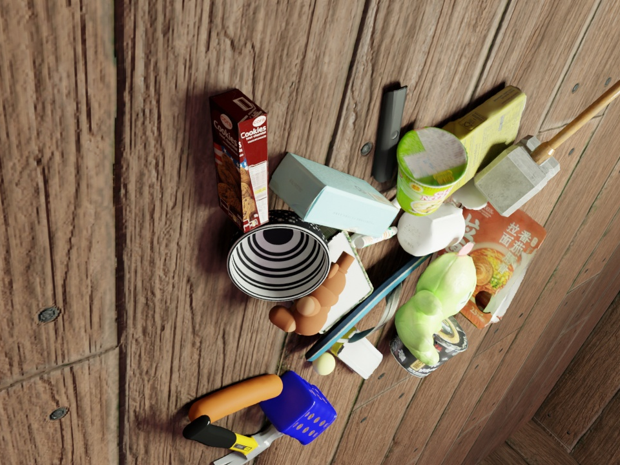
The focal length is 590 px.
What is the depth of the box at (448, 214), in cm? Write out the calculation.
Opposite edges: (399, 243), (486, 201)
Real size ≈ 16.1 cm
Apparent size = √((486 − 399)² + (243 − 201)²) = 97 px
Depth = focal length × real size ÷ apparent size = 590 × 16.1 ÷ 97 = 97.9 cm
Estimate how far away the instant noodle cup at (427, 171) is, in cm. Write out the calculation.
Opposite edges: (428, 126), (428, 215)
Real size ≈ 12.5 cm
Apparent size = 215 − 126 = 89 px
Depth = focal length × real size ÷ apparent size = 590 × 12.5 ÷ 89 = 82.9 cm
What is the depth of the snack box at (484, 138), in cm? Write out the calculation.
Opposite edges: (518, 88), (452, 191)
Real size ≈ 19.3 cm
Apparent size = √((518 − 452)² + (191 − 88)²) = 122 px
Depth = focal length × real size ÷ apparent size = 590 × 19.3 ÷ 122 = 93.3 cm
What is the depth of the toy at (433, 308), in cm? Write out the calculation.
Opposite edges: (472, 242), (414, 356)
Real size ≈ 21.7 cm
Apparent size = √((472 − 414)² + (356 − 242)²) = 128 px
Depth = focal length × real size ÷ apparent size = 590 × 21.7 ÷ 128 = 100.0 cm
